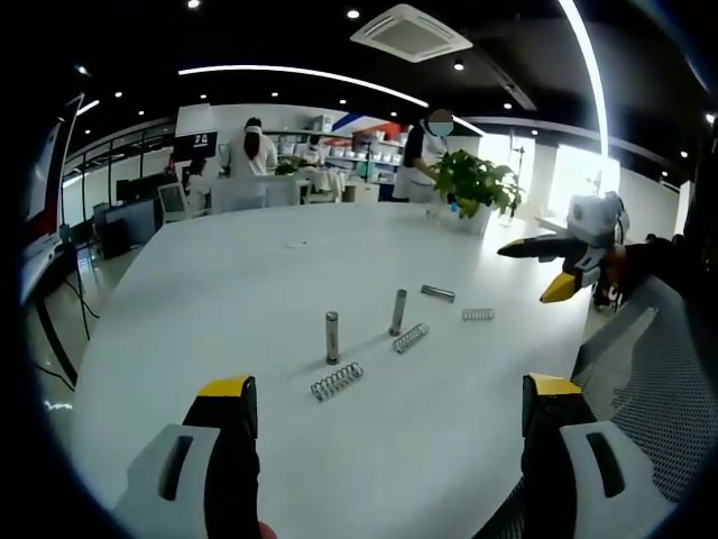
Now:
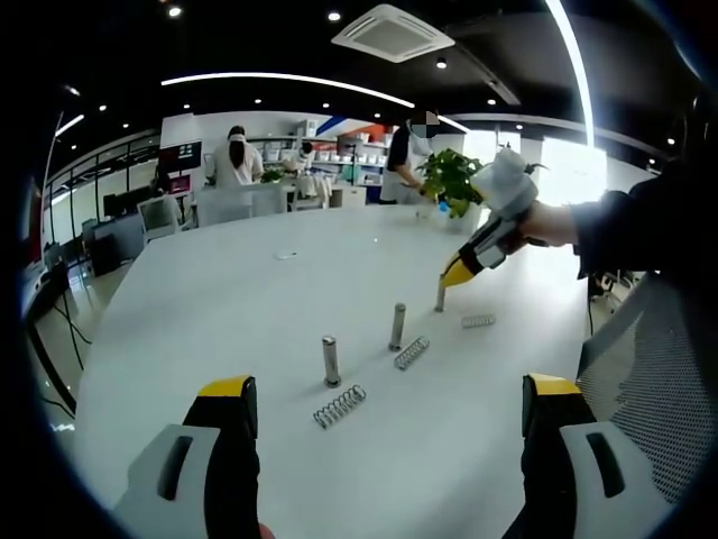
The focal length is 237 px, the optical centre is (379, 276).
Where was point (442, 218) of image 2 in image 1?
[452, 218]
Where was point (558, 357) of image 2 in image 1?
[556, 355]
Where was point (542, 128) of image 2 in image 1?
[557, 135]
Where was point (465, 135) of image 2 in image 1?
[480, 138]
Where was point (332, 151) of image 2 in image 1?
[347, 147]
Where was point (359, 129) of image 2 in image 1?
[375, 127]
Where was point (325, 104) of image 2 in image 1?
[342, 101]
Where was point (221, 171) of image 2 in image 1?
[236, 161]
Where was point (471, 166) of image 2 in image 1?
[483, 168]
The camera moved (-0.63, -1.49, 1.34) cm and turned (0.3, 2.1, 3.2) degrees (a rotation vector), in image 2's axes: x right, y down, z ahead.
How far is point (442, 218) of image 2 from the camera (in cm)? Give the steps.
In image 1: (452, 218)
Lens distortion: small
With the camera's turn undone = (452, 218) rotated by (-0.3, -2.1, -3.2) degrees = (439, 216)
Parallax in x = 439 - 442 = -3 px, too small to triangulate
Depth by eye ≈ 117.4 cm
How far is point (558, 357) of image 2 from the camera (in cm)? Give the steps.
In image 1: (556, 355)
Lens distortion: too large to triangulate
Depth by eye ≈ 24.8 cm
